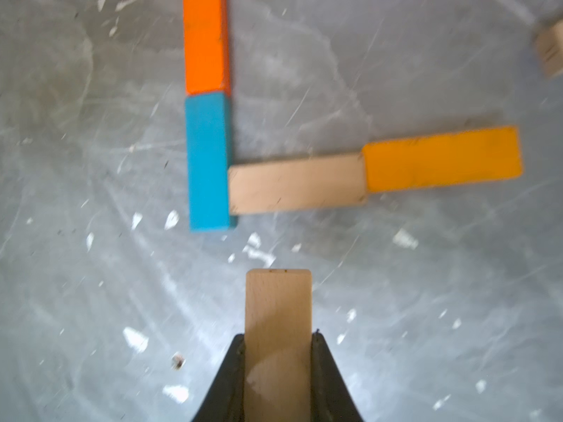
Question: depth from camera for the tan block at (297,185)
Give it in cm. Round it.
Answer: 16 centimeters

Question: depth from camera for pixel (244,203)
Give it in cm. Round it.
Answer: 16 centimeters

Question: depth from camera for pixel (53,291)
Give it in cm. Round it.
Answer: 19 centimeters

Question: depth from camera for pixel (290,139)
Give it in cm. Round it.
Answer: 17 centimeters

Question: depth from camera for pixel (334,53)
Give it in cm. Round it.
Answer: 18 centimeters

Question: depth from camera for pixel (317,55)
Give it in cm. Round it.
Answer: 18 centimeters

